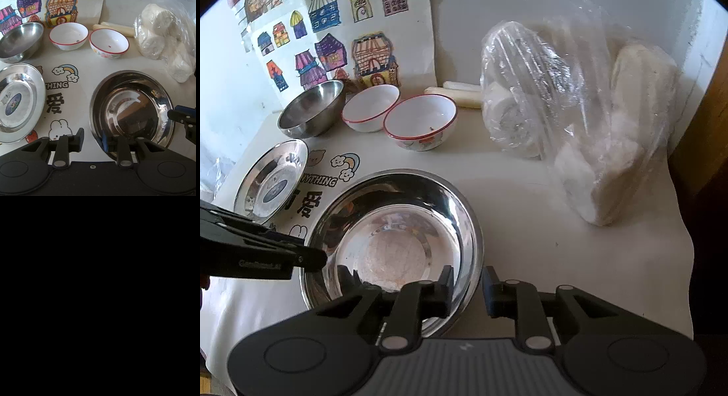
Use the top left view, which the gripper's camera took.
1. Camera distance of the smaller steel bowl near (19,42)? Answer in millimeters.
203 mm
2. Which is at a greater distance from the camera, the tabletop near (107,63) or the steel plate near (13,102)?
the tabletop
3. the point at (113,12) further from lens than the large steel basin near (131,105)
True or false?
true
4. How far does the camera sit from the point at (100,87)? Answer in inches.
7.1 in
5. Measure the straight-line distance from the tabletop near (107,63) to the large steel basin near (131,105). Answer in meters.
0.107 m
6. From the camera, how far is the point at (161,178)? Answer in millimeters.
40 mm
